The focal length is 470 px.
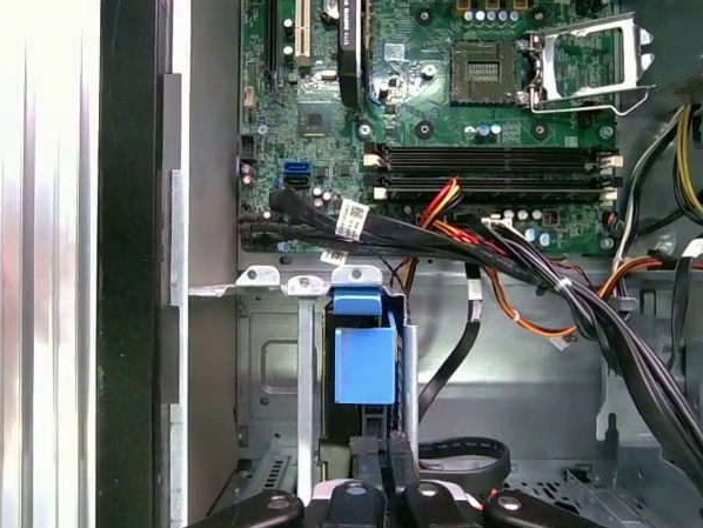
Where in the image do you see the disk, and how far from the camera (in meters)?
(363, 363), 0.161 meters

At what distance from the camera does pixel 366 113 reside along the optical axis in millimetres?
304

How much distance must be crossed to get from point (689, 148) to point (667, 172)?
2.8 cm

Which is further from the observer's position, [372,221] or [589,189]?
[589,189]

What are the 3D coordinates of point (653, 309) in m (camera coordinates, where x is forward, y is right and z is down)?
(0.254, 0.166, 0.025)

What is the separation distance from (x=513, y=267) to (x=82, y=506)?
1.068ft

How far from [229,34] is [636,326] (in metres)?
0.295

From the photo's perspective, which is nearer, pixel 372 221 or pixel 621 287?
pixel 372 221

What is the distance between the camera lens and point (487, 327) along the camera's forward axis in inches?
12.51

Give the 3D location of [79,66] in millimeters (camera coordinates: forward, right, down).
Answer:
(324, -190, -138)

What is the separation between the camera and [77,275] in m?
0.321

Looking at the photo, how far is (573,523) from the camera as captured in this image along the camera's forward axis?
0.318 ft

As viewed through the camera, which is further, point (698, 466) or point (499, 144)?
point (499, 144)

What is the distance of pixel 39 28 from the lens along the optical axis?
32.4 cm

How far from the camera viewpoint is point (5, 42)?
325mm

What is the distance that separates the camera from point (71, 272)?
32.1 cm

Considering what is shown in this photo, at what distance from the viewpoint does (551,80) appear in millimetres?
295

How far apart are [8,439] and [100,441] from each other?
0.247 meters
